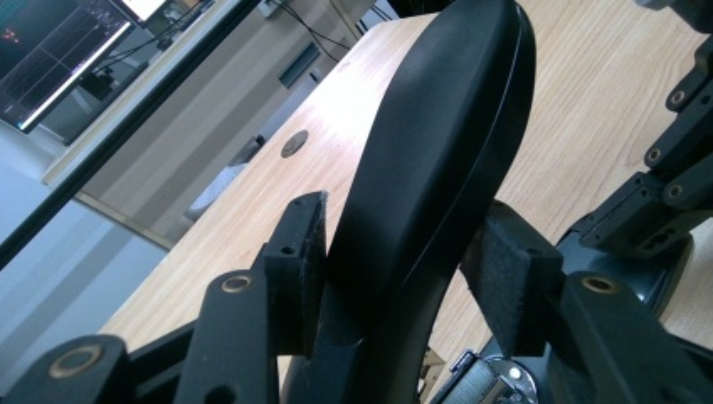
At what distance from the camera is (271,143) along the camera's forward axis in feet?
1.812

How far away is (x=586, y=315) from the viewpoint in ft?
0.197

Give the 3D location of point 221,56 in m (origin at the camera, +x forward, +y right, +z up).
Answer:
(1.367, -0.512, 0.547)

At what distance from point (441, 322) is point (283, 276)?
6.69 inches

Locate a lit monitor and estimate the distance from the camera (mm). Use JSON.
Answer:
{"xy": [51, 51], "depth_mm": 1400}

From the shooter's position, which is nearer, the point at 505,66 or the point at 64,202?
the point at 505,66

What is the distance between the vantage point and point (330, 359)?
0.280 ft

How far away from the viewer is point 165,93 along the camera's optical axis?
1017 mm

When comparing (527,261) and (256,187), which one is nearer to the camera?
(527,261)

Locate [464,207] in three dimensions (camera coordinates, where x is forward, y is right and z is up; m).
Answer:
(0.082, 0.024, -0.001)

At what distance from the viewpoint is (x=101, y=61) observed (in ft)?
4.940

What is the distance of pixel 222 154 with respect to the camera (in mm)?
1482

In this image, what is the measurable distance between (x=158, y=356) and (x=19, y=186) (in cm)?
145.1

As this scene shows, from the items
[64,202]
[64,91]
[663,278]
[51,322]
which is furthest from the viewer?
[64,91]

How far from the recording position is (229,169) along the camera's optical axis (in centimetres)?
194.7

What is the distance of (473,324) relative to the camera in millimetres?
208

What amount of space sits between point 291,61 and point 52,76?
93.1 centimetres

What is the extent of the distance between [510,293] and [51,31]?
189.8 cm
